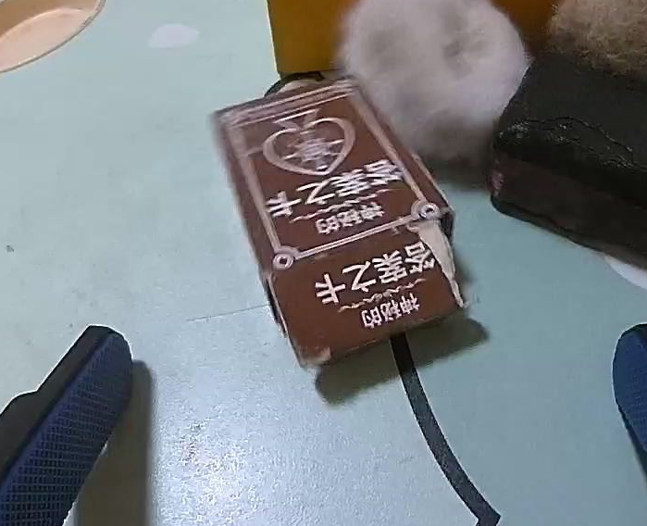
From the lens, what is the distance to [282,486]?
103mm

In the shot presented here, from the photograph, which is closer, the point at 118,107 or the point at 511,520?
the point at 511,520

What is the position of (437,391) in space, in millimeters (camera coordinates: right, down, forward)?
(22, 26, 112)

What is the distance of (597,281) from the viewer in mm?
123

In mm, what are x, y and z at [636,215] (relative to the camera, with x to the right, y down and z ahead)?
(70, -9, 114)

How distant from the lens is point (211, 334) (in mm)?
123

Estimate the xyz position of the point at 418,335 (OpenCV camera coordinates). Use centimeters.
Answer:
(2.0, 1.6, 12.0)

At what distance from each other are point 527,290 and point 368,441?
0.163 ft

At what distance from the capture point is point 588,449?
10.1 centimetres

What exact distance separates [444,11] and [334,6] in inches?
1.52

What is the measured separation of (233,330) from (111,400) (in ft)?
0.10

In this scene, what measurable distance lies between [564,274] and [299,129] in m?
0.07

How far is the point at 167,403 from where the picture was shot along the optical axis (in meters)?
0.11

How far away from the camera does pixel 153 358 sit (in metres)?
0.12

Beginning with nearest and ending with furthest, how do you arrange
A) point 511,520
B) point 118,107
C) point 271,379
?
point 511,520 < point 271,379 < point 118,107

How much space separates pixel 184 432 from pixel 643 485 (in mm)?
92

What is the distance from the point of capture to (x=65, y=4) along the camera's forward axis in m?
0.23

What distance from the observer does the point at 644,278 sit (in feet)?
0.40

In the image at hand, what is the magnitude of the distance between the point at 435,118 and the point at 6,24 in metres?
0.22

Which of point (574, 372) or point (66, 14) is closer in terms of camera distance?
point (574, 372)

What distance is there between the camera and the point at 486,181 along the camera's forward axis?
143mm

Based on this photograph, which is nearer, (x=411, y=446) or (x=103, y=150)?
(x=411, y=446)

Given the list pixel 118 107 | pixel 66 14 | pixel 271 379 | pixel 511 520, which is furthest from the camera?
pixel 66 14
